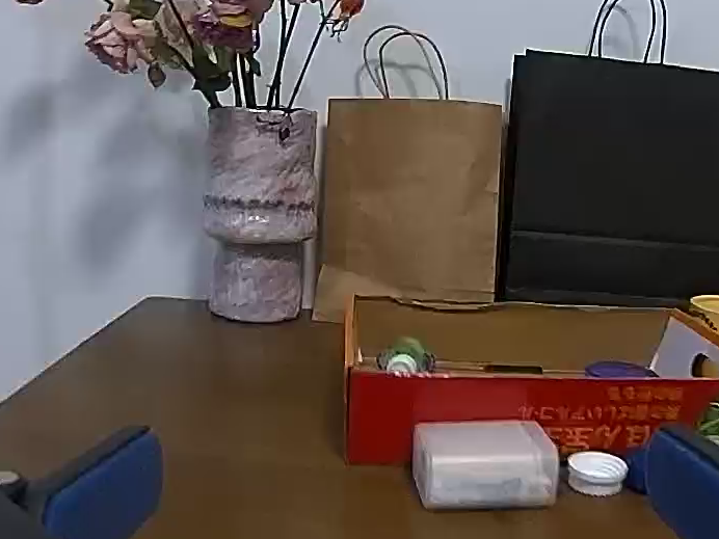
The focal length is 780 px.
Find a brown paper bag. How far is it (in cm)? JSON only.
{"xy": [407, 224], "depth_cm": 88.0}
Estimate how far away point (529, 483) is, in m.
0.459
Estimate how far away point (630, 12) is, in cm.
91.0
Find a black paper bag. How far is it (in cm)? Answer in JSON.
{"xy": [615, 154], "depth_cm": 82.7}
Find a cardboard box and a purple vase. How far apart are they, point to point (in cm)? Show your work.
Cardboard box: at (482, 346), depth ≈ 74.4 cm
Purple vase: at (263, 178), depth ≈ 82.2 cm
Difference across the image ≈ 28.2 cm
Depth difference = 82.2 - 74.4 = 7.8 cm
Straight-line distance = sqrt(difference across the image^2 + depth difference^2) = sqrt(28.2^2 + 7.8^2) = 29.3 cm
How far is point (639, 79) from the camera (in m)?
0.818
